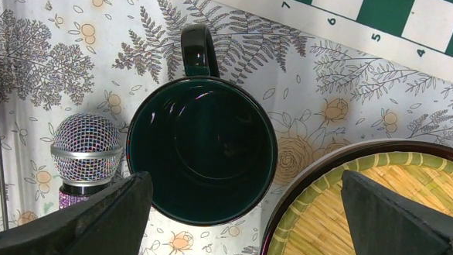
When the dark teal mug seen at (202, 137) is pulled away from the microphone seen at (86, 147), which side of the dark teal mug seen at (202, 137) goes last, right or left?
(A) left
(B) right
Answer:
A
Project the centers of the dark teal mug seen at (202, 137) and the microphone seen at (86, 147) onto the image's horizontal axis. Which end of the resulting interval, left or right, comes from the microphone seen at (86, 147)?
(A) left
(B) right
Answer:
A
